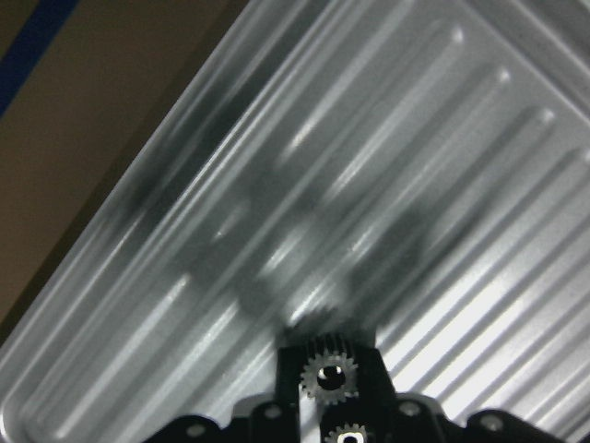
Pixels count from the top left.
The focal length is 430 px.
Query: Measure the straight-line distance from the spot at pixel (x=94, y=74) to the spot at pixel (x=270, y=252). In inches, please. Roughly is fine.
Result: I get 3 in.
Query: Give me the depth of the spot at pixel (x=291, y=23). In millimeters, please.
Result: That's 133 mm.
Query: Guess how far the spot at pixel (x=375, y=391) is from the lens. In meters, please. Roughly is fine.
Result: Approximately 0.13 m.
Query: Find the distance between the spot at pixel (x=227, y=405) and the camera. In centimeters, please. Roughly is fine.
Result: Looks like 16 cm.
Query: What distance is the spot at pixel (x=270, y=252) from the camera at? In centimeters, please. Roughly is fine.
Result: Somewhere near 15 cm.
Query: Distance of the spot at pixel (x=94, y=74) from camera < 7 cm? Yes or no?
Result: No
